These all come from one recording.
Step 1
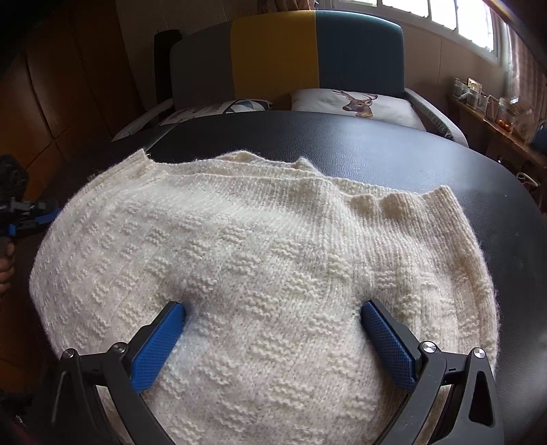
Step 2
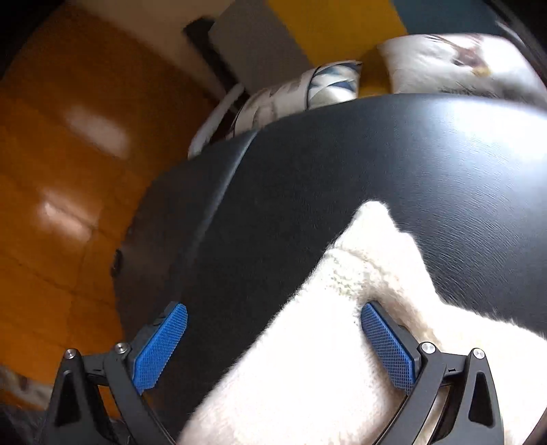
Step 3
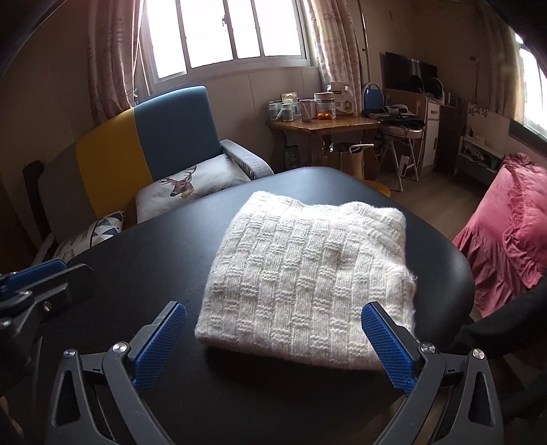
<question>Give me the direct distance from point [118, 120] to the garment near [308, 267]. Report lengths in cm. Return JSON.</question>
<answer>{"result_cm": 112.8}</answer>
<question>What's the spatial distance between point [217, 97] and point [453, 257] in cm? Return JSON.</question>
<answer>{"result_cm": 138.7}</answer>
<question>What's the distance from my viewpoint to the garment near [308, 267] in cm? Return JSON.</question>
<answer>{"result_cm": 25.4}</answer>
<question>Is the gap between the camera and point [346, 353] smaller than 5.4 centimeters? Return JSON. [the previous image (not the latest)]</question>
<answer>{"result": false}</answer>
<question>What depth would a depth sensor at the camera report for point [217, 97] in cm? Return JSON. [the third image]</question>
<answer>{"result_cm": 107.1}</answer>
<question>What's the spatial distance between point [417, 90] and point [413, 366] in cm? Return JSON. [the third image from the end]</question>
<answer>{"result_cm": 100.8}</answer>
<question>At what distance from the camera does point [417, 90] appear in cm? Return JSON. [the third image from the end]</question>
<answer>{"result_cm": 56.3}</answer>
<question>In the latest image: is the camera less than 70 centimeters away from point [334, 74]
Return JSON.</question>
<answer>{"result": false}</answer>
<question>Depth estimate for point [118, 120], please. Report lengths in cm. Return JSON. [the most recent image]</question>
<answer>{"result_cm": 71.5}</answer>
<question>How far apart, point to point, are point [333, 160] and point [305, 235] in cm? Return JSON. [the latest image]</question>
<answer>{"result_cm": 99.1}</answer>
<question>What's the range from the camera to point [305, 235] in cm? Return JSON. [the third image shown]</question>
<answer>{"result_cm": 28.5}</answer>
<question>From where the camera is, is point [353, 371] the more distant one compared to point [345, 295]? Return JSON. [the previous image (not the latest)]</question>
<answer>{"result": false}</answer>
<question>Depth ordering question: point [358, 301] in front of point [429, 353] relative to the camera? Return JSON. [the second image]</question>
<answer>{"result": false}</answer>
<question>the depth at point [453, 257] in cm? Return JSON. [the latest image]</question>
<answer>{"result_cm": 30.4}</answer>
